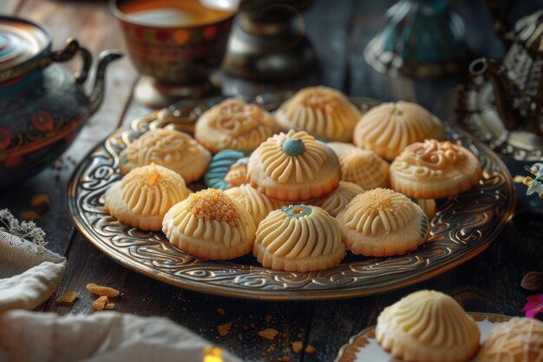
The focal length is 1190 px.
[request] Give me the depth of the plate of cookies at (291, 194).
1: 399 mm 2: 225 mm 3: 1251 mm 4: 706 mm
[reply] 4: 706 mm
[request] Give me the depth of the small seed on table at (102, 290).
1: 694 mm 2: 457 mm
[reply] 1: 694 mm
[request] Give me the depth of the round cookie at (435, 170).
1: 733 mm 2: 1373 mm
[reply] 1: 733 mm
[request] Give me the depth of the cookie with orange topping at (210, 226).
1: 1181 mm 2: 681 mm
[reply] 2: 681 mm
